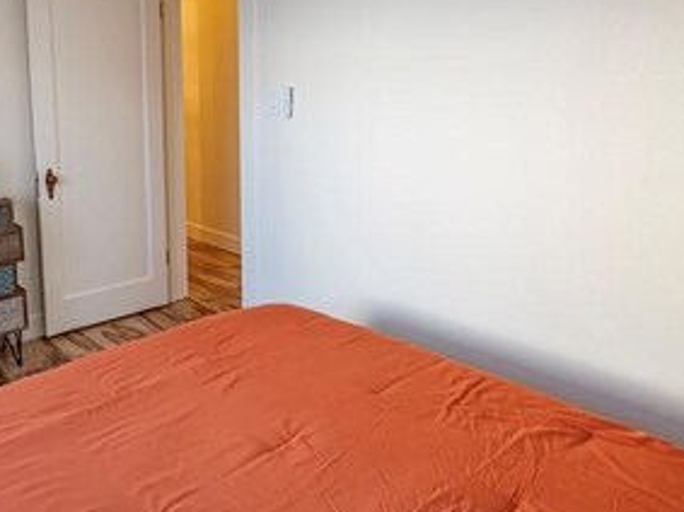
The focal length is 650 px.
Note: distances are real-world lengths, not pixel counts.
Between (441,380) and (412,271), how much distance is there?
0.90 metres

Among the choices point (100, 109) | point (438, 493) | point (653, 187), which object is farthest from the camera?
point (100, 109)

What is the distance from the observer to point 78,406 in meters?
1.57

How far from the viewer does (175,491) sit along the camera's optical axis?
4.31 feet

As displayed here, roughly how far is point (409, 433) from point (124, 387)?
28.4 inches

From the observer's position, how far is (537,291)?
2.34 m

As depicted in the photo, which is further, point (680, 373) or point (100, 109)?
point (100, 109)

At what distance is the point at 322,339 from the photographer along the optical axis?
2.04 m

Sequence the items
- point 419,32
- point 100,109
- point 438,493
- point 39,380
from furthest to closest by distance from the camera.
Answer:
point 100,109
point 419,32
point 39,380
point 438,493

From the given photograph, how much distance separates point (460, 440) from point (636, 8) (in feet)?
4.42

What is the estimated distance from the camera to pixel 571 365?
232 centimetres

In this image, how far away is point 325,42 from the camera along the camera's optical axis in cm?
271

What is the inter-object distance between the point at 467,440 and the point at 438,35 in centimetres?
147

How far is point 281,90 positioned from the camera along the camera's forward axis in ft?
9.65

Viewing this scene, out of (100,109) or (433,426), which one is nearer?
(433,426)

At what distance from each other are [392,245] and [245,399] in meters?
1.22

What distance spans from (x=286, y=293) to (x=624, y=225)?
162 cm

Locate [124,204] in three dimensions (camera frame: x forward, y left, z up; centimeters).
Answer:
(357, 125, 30)

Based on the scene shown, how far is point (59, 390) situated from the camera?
1.63m

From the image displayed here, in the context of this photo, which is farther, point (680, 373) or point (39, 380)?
point (680, 373)

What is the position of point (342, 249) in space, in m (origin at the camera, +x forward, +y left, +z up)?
(2.91, 0.02, 0.04)

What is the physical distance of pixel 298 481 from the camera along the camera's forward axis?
4.53 ft

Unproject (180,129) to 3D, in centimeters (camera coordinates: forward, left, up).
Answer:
(376, 99, 77)
